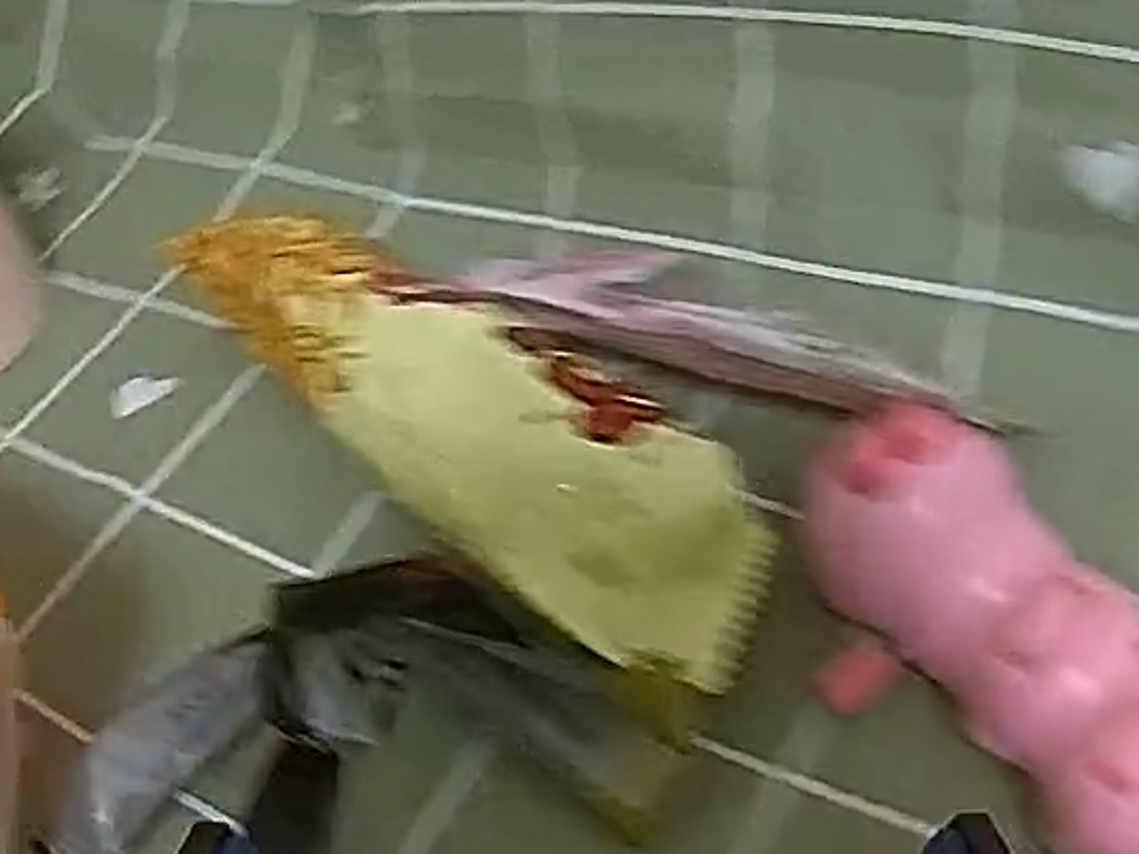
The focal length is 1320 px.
Give your best guess for how wide the yellow wrapper is. A rough figure will do. Use a full sentence. The estimated width of the yellow wrapper is 36 millimeters.
